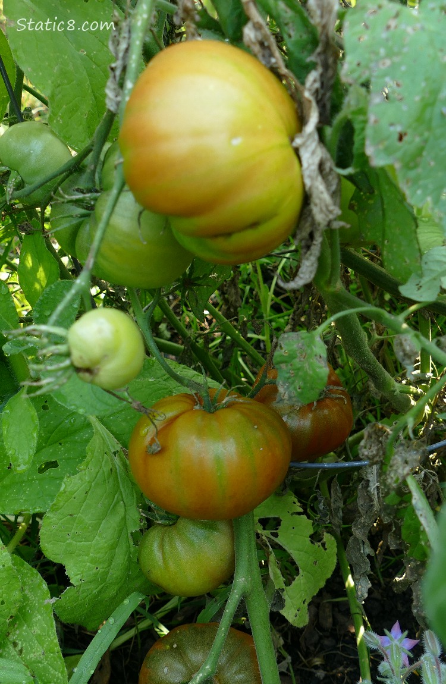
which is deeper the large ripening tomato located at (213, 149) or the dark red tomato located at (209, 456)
the dark red tomato
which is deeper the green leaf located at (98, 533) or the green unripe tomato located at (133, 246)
the green leaf
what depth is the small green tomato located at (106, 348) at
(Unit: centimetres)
approximately 39.5 cm
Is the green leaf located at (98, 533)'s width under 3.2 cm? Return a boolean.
false
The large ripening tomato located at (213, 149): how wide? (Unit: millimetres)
approximately 98 mm
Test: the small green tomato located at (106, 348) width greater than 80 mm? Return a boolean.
false
